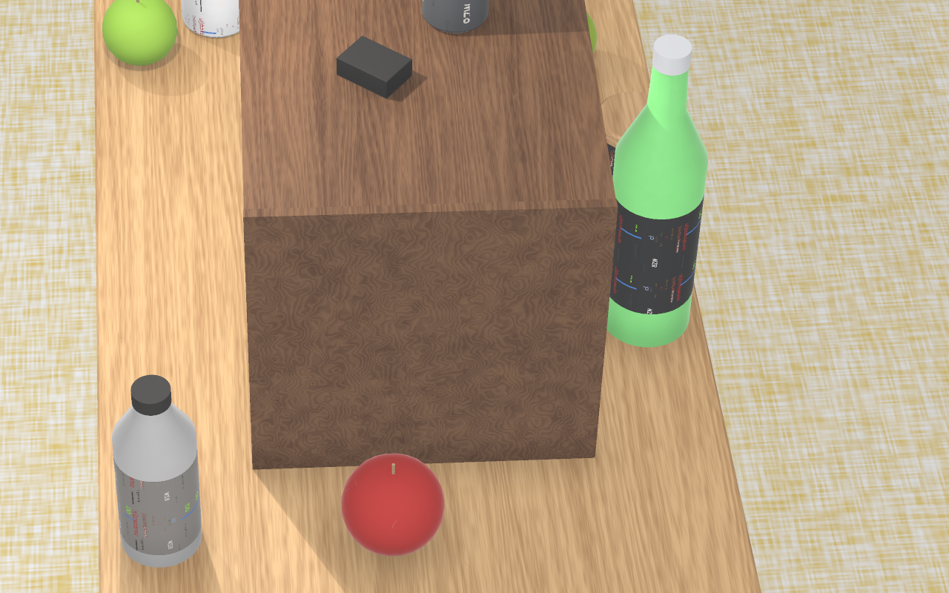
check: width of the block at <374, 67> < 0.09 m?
yes
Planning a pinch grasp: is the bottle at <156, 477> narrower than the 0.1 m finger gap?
yes
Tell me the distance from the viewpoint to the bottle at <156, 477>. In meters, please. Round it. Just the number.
2.2
